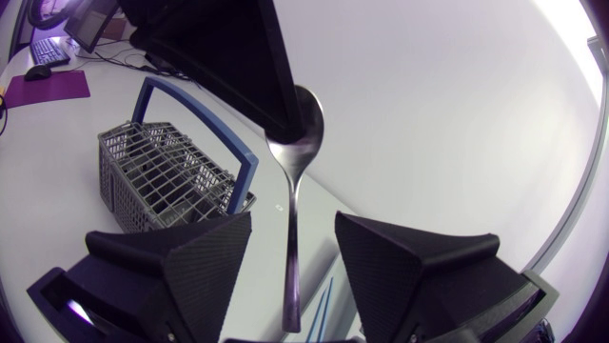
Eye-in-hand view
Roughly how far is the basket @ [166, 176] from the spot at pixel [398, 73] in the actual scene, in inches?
Close to 26.7 inches.
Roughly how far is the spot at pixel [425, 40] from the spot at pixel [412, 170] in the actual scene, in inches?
Close to 17.2 inches.
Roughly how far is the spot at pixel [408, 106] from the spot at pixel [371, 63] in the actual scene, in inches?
Close to 7.2 inches.
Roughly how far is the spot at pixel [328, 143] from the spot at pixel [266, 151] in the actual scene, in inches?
Close to 8.5 inches.
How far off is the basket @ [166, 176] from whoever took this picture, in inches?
Roughly 8.9 inches.
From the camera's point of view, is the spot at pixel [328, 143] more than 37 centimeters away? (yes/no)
yes
